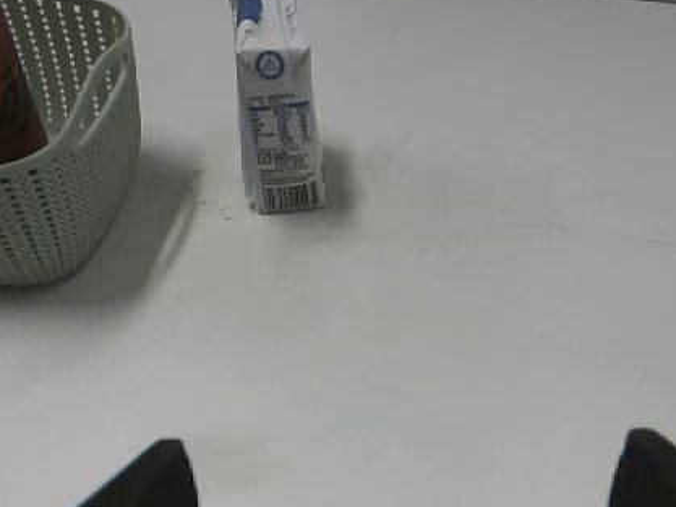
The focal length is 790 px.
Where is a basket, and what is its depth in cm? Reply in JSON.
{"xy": [26, 170], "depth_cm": 35.3}
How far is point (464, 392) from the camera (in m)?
0.391
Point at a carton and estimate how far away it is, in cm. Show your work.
Position in the image: (278, 97)
Endpoints: (236, 96), (312, 90)
Size in pixels = √((312 − 236)² + (96 − 90)²) = 76 px
Physical size ≈ 3.8 cm
Distance from the camera = focal length × physical size ÷ size in pixels = 790 × 3.8 ÷ 76 = 39.5 cm
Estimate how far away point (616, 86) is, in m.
0.557
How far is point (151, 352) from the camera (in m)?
0.400
